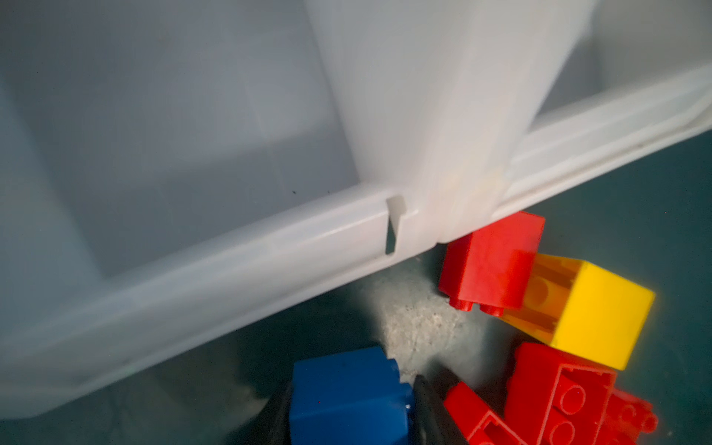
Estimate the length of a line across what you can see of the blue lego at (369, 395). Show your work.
Actual span ≈ 4.1 cm
Edge pixels: (291, 395), (413, 395)
Apparent span = 413 − 291 = 122 px
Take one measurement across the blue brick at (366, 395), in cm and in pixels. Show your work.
Actual span ≈ 4.1 cm
Edge pixels: (291, 395), (413, 395)
Apparent span = 413 − 291 = 122 px
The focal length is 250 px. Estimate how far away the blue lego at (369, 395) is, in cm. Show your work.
Distance = focal length × actual span / apparent span = 250 × 4.1 / 122 = 8.4 cm
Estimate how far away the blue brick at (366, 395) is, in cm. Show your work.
Distance = focal length × actual span / apparent span = 250 × 4.1 / 122 = 8.4 cm
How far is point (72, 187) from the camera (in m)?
0.084
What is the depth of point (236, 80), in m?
0.089
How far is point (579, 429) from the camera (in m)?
0.113
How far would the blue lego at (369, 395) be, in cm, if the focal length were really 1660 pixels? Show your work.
Distance = focal length × actual span / apparent span = 1660 × 4.1 / 122 = 55.8 cm
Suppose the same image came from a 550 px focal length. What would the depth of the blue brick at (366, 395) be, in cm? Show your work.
Distance = focal length × actual span / apparent span = 550 × 4.1 / 122 = 18.5 cm
